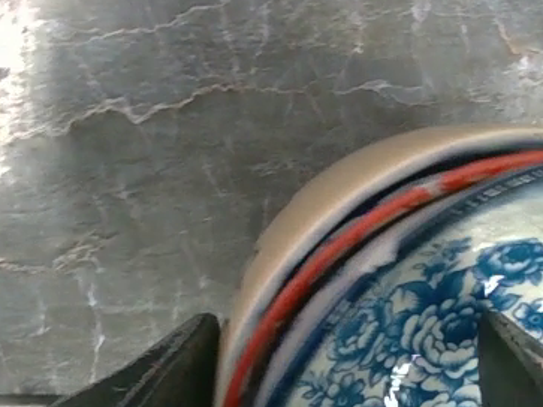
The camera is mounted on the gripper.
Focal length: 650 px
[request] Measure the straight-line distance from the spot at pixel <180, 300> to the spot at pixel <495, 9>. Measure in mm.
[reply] 116 mm
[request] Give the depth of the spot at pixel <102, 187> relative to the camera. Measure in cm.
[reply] 17 cm
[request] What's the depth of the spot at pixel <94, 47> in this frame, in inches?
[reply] 6 in
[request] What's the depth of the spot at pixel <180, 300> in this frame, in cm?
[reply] 18 cm
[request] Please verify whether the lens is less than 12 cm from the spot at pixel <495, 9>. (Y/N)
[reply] N
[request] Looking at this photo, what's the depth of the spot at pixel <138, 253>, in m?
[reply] 0.18 m
